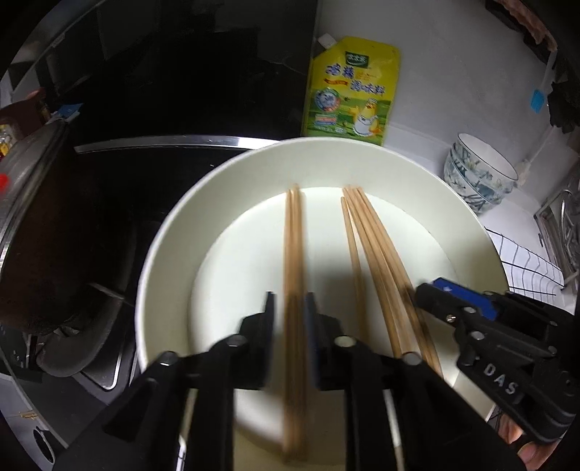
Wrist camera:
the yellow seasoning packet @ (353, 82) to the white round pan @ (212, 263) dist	11.6 inches.
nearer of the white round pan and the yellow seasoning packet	The white round pan.
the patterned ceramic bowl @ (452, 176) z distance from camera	9.7 inches.
